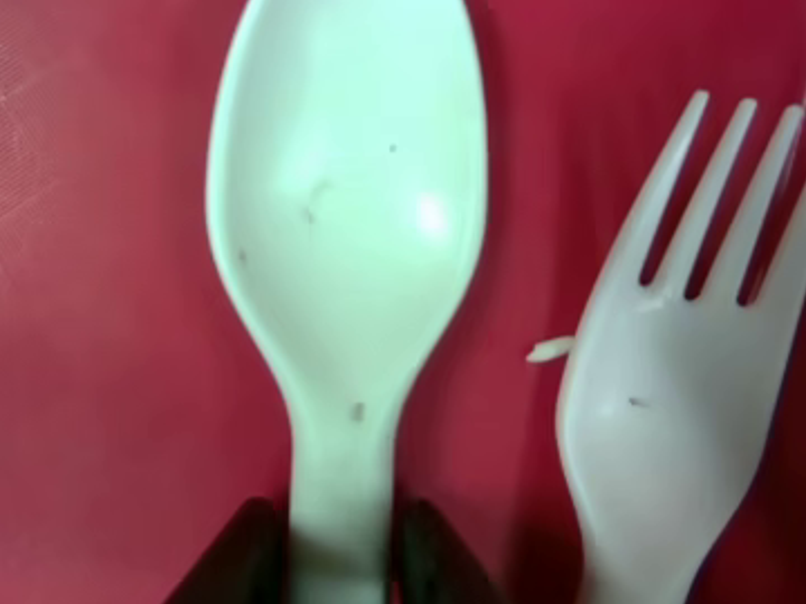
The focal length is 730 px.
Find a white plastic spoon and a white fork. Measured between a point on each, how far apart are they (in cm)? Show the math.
White plastic spoon: pixel (345, 202), depth ≈ 9.2 cm
White fork: pixel (681, 359), depth ≈ 9.2 cm
Gap across the image ≈ 4.7 cm
Depth gap = 9.2 - 9.2 = 0.0 cm
Straight-line distance = √(gap across the image² + depth gap²) = √(4.7² + 0.0²) = 4.7 cm
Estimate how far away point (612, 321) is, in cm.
9.2
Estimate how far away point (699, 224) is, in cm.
9.2
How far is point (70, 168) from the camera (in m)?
0.10
